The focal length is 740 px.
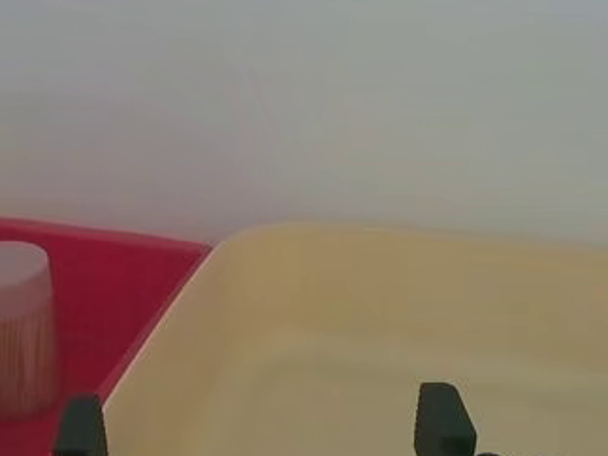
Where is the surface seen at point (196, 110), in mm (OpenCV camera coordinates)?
(-62, -67, 426)

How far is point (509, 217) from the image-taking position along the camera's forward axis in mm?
416

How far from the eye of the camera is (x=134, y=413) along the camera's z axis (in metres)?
0.281

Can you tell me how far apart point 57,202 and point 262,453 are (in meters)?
0.218

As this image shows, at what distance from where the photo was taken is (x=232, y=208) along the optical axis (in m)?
0.447

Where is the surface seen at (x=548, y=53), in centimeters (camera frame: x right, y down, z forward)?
(11.7, -8.4, 37.5)

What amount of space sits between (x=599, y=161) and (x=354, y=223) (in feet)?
0.430

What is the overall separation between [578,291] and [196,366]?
205 millimetres

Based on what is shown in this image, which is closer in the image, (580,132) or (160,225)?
(580,132)

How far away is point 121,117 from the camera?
0.437 m

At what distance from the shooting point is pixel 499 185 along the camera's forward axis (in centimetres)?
40.9

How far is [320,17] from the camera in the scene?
15.30 inches

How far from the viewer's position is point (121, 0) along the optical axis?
0.407m

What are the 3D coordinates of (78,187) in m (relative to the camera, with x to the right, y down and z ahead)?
(-0.144, -0.026, 0.462)

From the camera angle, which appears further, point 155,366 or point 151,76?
point 151,76

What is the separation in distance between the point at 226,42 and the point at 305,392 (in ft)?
0.639

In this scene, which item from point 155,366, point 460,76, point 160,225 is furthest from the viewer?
point 160,225

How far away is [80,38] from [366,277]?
0.213m

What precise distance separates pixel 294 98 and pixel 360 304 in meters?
0.121

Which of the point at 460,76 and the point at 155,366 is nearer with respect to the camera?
the point at 155,366

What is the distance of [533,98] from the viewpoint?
386 mm

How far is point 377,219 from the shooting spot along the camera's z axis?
16.99 inches

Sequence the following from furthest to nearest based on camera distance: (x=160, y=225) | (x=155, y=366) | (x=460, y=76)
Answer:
(x=160, y=225), (x=460, y=76), (x=155, y=366)
